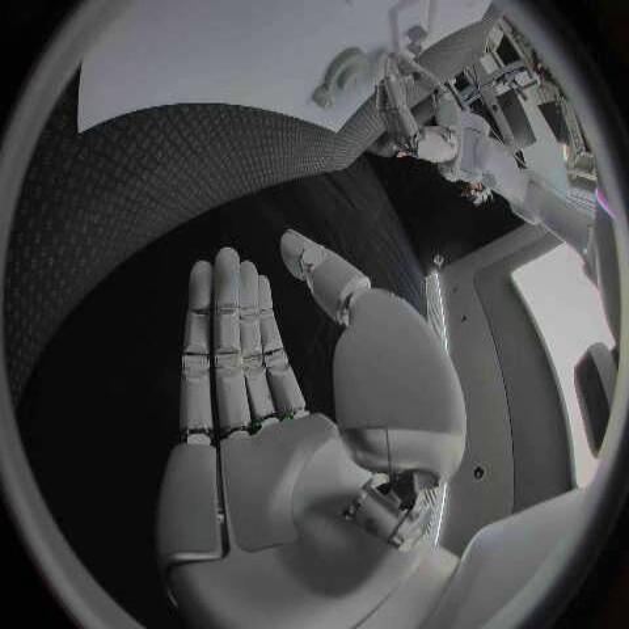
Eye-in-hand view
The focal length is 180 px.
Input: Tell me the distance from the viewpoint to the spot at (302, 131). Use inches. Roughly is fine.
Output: 9 inches
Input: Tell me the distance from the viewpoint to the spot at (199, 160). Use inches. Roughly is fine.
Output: 5 inches
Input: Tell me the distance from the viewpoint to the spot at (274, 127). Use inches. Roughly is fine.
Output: 7 inches
